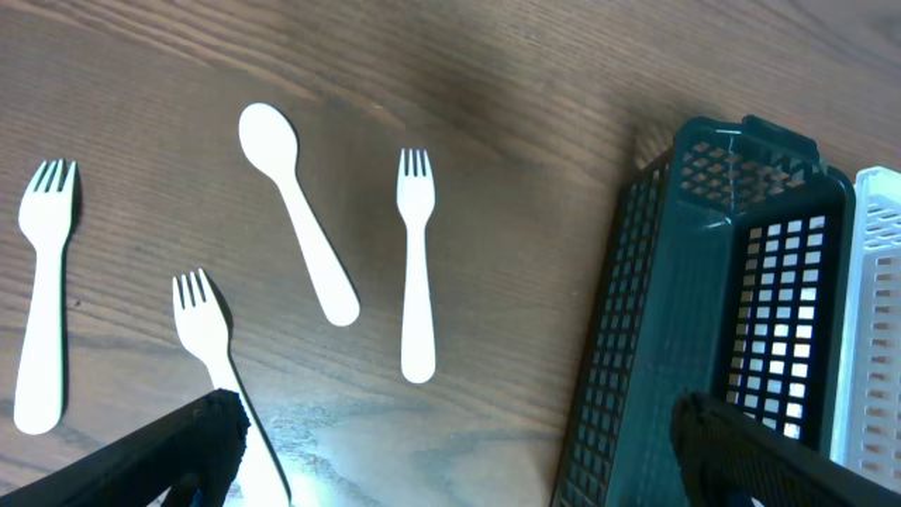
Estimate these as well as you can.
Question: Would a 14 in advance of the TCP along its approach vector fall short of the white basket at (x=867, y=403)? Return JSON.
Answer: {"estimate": false}

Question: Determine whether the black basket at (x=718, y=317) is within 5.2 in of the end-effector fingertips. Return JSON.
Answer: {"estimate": false}

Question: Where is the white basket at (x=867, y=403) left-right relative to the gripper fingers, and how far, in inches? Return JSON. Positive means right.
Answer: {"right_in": 13}

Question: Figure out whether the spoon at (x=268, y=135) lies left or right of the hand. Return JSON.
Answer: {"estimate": "left"}

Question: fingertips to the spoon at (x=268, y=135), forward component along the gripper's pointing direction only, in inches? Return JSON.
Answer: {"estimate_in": 9}

